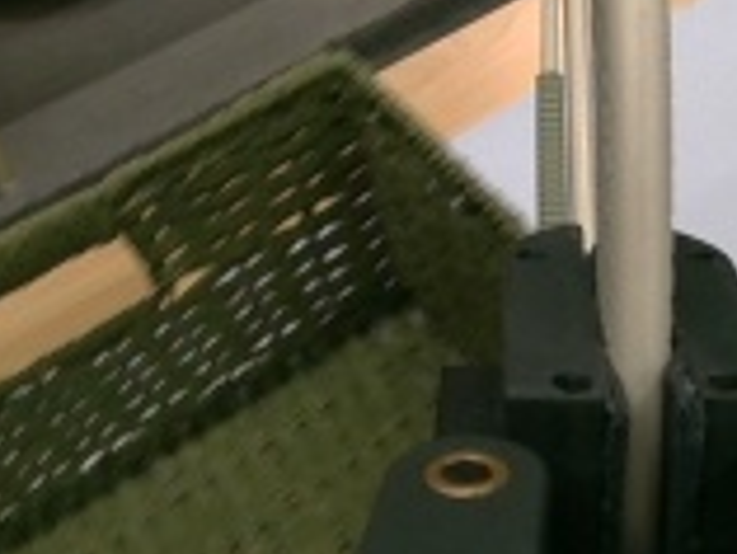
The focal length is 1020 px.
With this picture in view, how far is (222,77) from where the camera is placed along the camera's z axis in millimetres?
1632

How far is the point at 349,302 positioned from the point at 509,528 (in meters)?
0.34

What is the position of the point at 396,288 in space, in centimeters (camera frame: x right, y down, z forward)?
(1.3, 0.5, 41.3)

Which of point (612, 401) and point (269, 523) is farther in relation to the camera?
point (269, 523)

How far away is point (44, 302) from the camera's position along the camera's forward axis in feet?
1.60

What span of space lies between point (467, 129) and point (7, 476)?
0.27 m

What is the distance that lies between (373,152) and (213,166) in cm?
5.4

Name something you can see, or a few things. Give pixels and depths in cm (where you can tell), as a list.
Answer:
- slim beige hanger (621, 44)
- basket (91, 467): 39.3 cm

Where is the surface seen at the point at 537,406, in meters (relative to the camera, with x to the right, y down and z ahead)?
(0.013, 0.010, 0.078)

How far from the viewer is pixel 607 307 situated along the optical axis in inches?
3.37

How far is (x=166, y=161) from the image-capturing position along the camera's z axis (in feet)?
1.09

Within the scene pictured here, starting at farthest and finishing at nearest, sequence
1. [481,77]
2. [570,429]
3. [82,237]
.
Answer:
1. [481,77]
2. [82,237]
3. [570,429]

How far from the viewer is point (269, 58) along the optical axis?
1.64m

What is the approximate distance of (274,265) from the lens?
0.38 meters

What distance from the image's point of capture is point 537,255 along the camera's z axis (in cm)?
10.8

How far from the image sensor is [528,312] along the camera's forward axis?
0.300 ft

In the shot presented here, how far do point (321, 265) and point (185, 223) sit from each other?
6.3 centimetres
